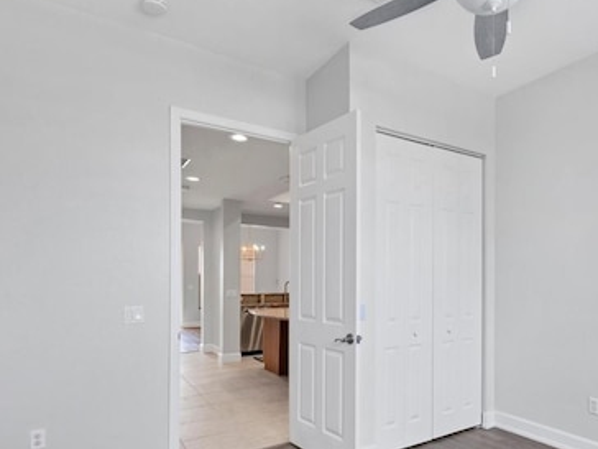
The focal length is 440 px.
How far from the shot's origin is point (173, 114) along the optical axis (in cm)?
330

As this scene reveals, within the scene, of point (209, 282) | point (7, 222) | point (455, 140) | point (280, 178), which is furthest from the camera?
point (209, 282)

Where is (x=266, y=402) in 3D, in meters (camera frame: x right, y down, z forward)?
(-0.31, 1.91, 4.67)

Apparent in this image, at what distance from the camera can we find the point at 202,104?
341 cm

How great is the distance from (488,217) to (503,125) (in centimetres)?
82

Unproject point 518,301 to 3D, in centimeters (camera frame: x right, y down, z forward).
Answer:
(187, 65, 341)

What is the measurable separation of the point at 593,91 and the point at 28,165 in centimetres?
372

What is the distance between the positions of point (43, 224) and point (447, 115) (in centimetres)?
291

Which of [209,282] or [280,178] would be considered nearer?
[280,178]

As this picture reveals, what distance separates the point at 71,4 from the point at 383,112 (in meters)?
2.01

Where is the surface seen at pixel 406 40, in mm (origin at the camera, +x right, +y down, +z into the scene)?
(770, -1255, 3103)

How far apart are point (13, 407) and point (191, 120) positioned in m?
2.05

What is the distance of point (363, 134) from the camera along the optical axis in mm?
3220

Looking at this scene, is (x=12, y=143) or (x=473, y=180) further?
(x=473, y=180)

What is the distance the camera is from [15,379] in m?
2.76

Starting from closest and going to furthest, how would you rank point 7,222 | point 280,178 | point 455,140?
point 7,222
point 455,140
point 280,178

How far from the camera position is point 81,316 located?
9.60ft

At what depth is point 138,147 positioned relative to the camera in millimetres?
3191

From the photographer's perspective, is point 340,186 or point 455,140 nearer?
point 340,186

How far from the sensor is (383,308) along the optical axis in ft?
10.4

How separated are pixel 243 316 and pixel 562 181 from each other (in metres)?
6.01

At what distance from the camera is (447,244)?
3490mm

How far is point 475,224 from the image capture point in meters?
3.65
